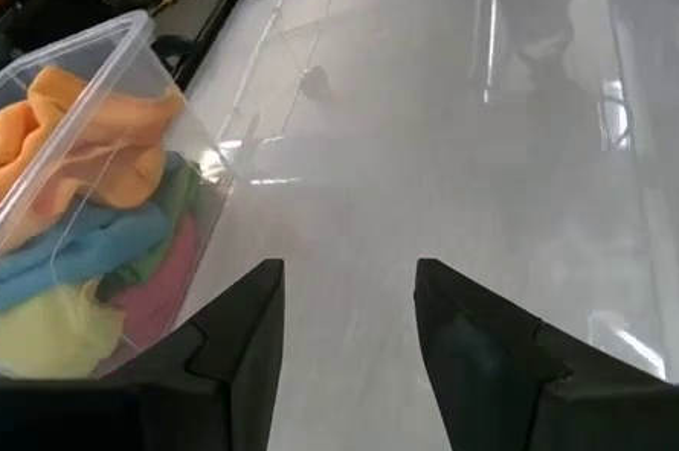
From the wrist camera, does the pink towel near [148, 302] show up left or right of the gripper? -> left
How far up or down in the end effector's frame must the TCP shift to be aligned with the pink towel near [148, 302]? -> 12.7 centimeters down
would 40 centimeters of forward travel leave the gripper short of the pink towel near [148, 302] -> no
